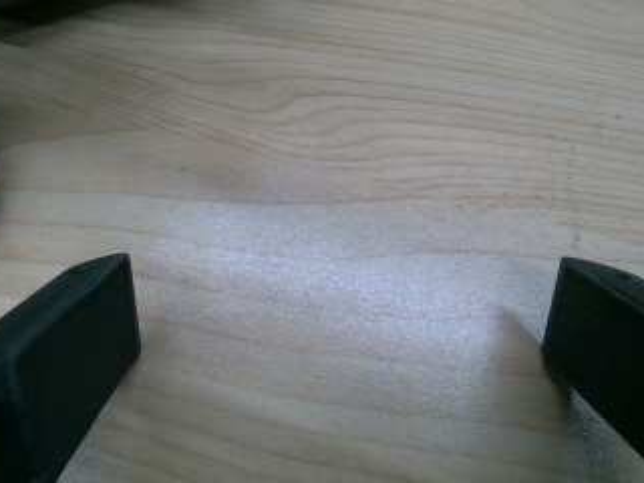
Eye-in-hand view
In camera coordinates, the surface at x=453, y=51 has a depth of 102 mm.
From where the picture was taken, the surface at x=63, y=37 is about 98 mm away.
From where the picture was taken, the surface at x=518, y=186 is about 85 mm away.
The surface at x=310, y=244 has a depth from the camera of 76 mm.
